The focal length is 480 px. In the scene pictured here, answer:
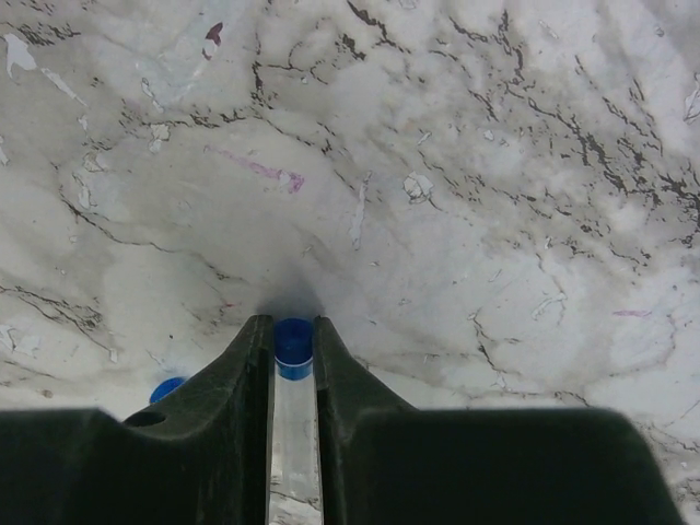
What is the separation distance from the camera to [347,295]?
0.15 metres

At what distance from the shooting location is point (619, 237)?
0.456ft

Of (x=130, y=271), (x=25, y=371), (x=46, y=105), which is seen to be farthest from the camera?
(x=25, y=371)

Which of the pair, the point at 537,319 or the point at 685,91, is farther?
the point at 537,319

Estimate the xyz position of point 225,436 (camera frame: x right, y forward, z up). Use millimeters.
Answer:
(-17, 65, -25)

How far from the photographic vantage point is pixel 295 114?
0.377ft

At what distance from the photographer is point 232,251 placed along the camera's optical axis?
135mm

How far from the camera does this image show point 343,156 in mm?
121

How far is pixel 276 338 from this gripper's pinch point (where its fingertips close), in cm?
0.7

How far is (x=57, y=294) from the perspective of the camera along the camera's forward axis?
140 millimetres

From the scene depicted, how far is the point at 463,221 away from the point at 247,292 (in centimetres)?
6.6

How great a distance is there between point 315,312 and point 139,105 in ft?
0.25

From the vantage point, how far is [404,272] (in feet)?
0.47

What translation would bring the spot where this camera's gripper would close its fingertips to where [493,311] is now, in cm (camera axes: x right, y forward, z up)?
(6.2, 0.3, 0.5)

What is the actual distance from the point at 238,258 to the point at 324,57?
0.197 ft

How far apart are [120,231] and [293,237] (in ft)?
0.16

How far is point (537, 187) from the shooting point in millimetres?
129

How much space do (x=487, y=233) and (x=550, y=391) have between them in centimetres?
7.2

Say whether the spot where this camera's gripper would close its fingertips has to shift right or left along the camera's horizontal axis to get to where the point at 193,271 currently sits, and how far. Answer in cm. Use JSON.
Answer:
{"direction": "left", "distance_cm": 2.9}

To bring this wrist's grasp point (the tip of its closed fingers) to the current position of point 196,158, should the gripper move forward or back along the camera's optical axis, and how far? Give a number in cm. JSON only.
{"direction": "back", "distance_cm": 2.9}

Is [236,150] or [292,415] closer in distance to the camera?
[236,150]

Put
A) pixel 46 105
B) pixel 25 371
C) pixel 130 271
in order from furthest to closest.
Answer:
pixel 25 371 > pixel 130 271 > pixel 46 105

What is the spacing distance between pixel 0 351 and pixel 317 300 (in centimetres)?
11.1

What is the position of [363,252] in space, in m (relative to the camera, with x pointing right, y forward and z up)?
(0.004, 0.137, 0.003)

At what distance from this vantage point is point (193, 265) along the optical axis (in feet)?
0.45

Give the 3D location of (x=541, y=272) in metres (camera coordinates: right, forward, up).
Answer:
(0.056, 0.144, -0.003)

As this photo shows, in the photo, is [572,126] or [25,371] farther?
[25,371]
